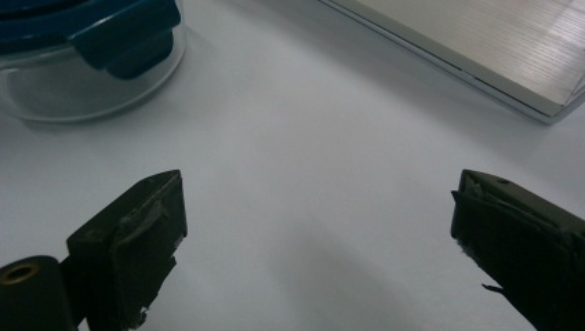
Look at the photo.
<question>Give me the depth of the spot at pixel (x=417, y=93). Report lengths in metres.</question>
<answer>approx. 0.201 m</answer>
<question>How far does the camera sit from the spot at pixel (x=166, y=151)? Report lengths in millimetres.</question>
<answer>approx. 170 mm</answer>
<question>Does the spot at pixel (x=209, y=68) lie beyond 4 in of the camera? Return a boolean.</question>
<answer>true</answer>
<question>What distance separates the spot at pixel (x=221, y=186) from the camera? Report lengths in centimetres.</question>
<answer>approx. 16.0 cm</answer>
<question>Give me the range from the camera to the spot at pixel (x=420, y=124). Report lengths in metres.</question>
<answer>approx. 0.187 m</answer>
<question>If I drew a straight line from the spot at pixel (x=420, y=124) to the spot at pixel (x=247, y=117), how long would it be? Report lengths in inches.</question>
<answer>approx. 4.2 in</answer>
